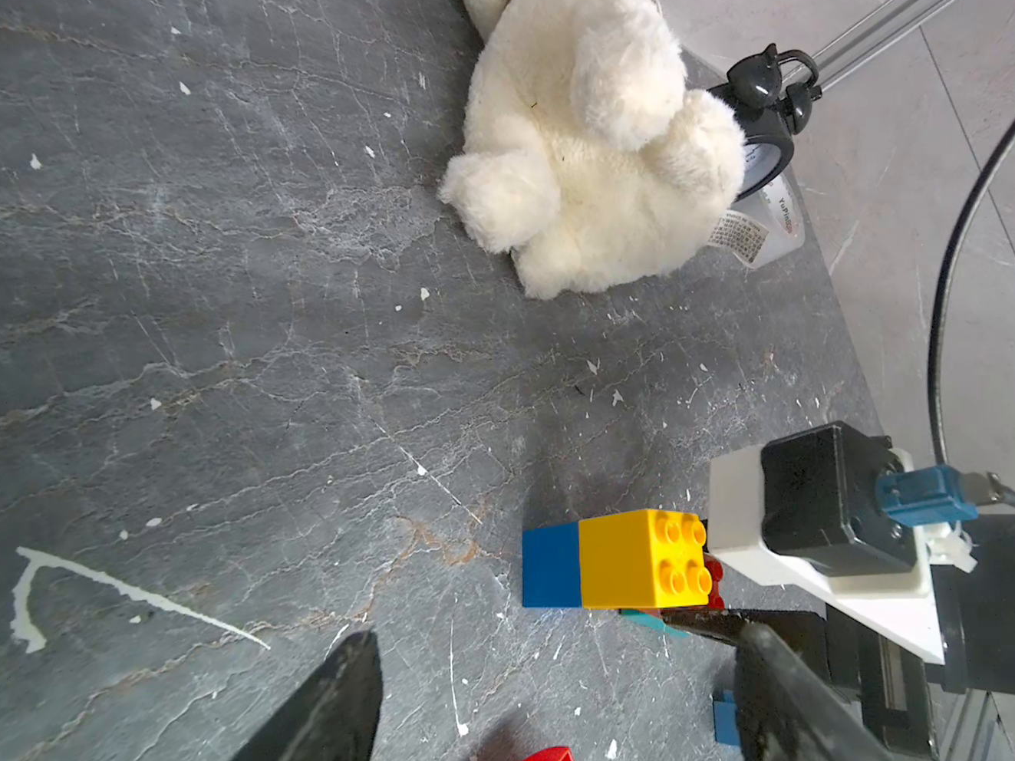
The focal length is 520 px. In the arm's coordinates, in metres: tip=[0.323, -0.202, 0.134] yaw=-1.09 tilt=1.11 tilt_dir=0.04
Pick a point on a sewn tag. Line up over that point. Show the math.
Sewn tag: pixel (739, 236)
Spot straight below the gripper: (331, 661)
Gap right in the image: about 0.156 m
Gap up in the image: about 0.198 m
Image right, in the arm's axes = (cos(yaw), sin(yaw)) = (cos(-1.09), sin(-1.09)) = (0.462, -0.887)
Image up, in the arm's axes = (-sin(yaw), cos(yaw)) = (0.887, 0.462)
Move = gap right * image right + gap up * image up = 0.156 * (0.462, -0.887) + 0.198 * (0.887, 0.462) = (0.248, -0.047) m
Target = tip + move = (0.323, -0.202) + (0.248, -0.047) = (0.571, -0.249) m
Length of the move = sqrt(0.248^2 + (-0.047)^2) = 0.252 m
Already lined up (within 0.02 m)? 0.252 >= 0.02, so no
